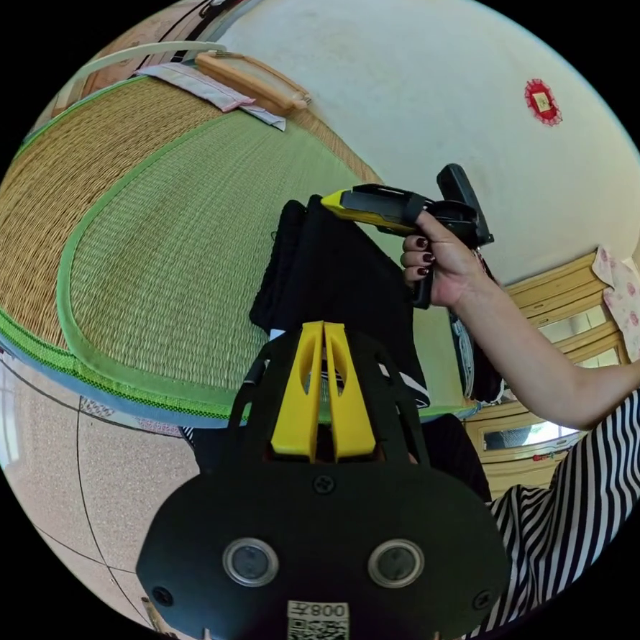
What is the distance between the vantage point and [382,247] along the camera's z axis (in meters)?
0.597

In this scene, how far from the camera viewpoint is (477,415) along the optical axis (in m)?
1.481

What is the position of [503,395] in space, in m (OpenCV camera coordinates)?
(1.803, 0.717, 1.395)

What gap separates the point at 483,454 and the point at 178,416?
95.69 inches

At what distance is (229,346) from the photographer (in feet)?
0.671

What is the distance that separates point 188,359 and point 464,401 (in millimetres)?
1283

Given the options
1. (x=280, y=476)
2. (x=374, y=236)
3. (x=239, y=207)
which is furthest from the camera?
(x=374, y=236)

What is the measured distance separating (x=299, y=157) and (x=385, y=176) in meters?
0.788

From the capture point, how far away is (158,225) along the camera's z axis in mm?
174

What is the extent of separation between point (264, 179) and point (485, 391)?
4.425 feet

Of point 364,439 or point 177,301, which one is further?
point 177,301

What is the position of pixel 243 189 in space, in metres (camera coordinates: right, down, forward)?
(-0.125, -0.213, 0.280)

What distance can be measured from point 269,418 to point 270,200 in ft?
1.168

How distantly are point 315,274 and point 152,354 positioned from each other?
0.682 feet

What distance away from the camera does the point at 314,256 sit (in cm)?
26.6

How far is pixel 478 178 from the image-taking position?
81.6cm

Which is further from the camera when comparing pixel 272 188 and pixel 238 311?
pixel 272 188

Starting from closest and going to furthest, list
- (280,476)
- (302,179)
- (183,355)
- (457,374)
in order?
1. (280,476)
2. (183,355)
3. (302,179)
4. (457,374)

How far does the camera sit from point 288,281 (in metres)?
0.237

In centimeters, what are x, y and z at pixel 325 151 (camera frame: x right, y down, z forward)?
(1.5, -60.5, 58.4)

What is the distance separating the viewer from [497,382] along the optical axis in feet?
3.554

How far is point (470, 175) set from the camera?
32.11 inches

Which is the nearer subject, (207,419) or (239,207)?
(207,419)
